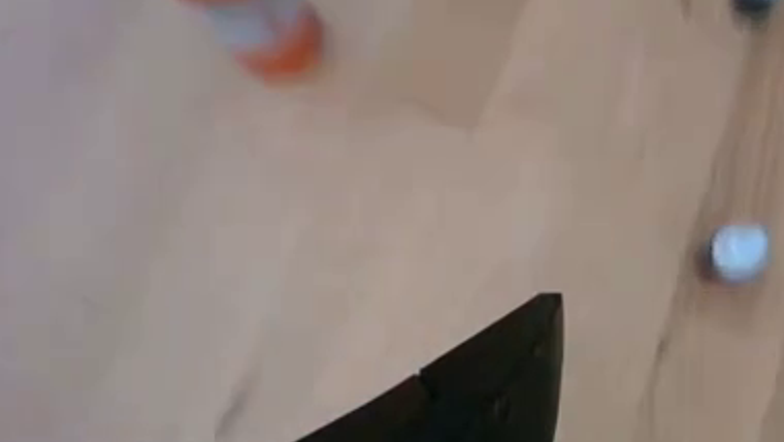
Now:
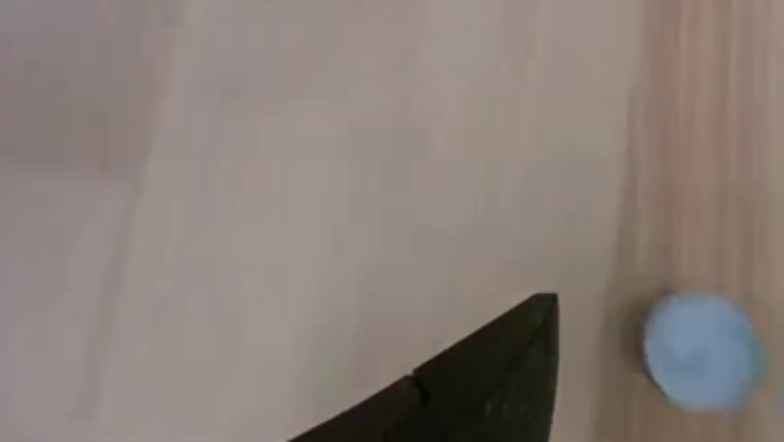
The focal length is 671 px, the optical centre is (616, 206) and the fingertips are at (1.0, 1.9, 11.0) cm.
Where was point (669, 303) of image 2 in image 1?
[726, 229]
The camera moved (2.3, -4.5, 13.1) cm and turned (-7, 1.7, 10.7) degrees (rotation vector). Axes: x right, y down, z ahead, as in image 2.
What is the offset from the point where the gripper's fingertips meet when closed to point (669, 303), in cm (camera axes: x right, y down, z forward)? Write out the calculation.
Match in image 1: (726, 229)
Lens distortion: small
Corrected for the turn = (726, 229) rotated by (7, -1.7, -10.7) degrees = (701, 128)
Shift in y = 128 - 303 = -175 px
Pixels from centre = 128 - 206 = -78 px
Depth = (focal length * move down - pixels from centre * move ahead) / shift = (671 * (-4.5) - (-78) * 13.1) / (-175) = (-3019.5 - (-1021.8)) / (-175) = -1997.7 / (-175) = 11.4 cm
Right of the camera = (x - centre x) * depth / focal length = (669 - 616) * 11.4 / 671 = 0.9 cm
Down from the camera = (y - centre y) * depth / focal length = (303 - 206) * 11.4 / 671 = 1.6 cm
From the fingertips = (right, down, depth) - fingertips = (0.9, 1.6, 11.4) - (1.0, 1.9, 11.0) = (-0.1, -0.3, 0.4) cm
Between the fingers? maybe
